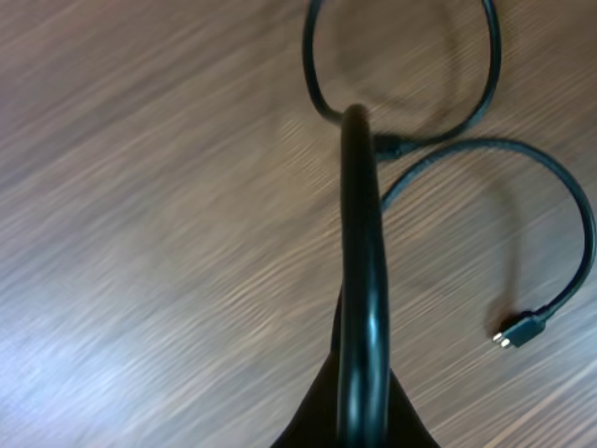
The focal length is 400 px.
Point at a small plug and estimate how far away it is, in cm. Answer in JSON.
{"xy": [520, 329], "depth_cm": 23.1}
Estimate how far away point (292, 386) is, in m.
0.223
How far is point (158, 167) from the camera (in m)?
0.222
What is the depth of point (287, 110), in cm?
22.9
